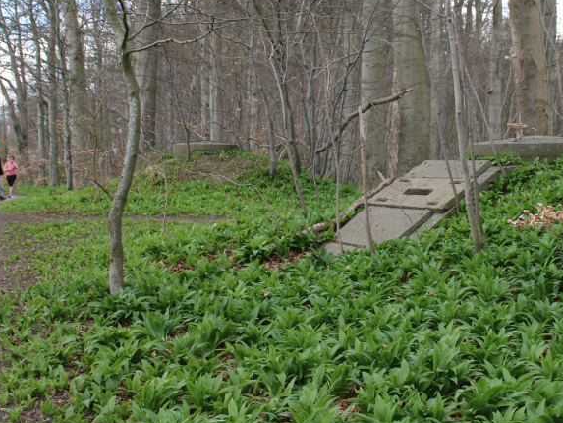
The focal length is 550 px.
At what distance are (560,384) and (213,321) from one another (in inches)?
92.2

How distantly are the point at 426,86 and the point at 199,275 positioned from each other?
6204 millimetres

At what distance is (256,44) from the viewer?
13.8m

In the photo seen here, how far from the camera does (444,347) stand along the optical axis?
3.18 meters

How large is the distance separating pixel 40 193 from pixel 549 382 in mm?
14955

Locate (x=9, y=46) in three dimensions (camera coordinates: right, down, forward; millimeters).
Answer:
(-9829, -6043, 21038)

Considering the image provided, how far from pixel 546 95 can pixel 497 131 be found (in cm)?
382

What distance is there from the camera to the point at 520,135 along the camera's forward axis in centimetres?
729

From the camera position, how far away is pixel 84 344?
424 cm

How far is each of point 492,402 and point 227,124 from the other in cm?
1981

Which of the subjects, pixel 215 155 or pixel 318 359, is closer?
pixel 318 359

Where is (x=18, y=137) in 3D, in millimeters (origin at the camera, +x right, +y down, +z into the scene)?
(-10922, -3169, 24397)

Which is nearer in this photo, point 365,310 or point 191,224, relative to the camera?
point 365,310

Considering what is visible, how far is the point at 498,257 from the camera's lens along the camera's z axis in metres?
4.54

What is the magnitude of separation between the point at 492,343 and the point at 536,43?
597 cm

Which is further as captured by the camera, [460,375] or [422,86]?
[422,86]

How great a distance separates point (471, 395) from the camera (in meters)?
2.79

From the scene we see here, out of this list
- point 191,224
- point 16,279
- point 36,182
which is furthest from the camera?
point 36,182

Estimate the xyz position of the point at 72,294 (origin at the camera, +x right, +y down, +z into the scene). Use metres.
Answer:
(-1.81, 0.72, 5.15)

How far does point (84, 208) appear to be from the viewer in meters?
10.6

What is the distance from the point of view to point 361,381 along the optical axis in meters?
3.17

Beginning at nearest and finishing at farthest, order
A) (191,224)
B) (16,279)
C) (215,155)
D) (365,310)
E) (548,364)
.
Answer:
(548,364) → (365,310) → (16,279) → (191,224) → (215,155)

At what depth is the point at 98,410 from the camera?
3.38 metres
